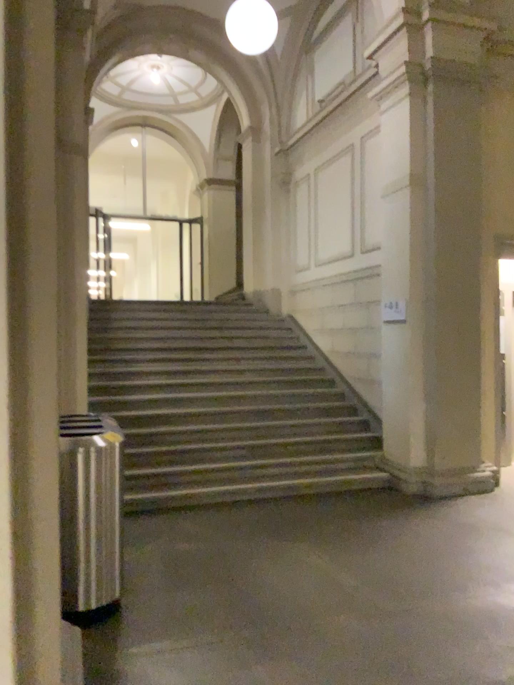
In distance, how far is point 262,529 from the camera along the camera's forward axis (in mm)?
4648

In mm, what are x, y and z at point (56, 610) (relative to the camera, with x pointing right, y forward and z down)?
(-746, 2123, 996)

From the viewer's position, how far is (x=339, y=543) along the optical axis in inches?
170

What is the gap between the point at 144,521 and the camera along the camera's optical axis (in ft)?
16.1

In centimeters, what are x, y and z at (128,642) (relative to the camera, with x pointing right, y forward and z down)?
(-66, 294, 155)

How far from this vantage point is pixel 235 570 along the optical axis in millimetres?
3842

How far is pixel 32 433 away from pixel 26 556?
0.45 meters

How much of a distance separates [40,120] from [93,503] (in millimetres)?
1970

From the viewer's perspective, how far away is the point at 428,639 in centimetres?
295

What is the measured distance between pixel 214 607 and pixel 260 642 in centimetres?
47

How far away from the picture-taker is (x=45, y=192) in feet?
6.82

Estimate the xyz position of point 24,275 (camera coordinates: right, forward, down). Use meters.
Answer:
(-0.84, 2.06, -0.23)

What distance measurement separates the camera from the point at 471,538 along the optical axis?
14.5ft

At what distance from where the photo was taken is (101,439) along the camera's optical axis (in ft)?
10.6

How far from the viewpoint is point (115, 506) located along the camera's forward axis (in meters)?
3.26

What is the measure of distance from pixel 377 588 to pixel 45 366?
253cm
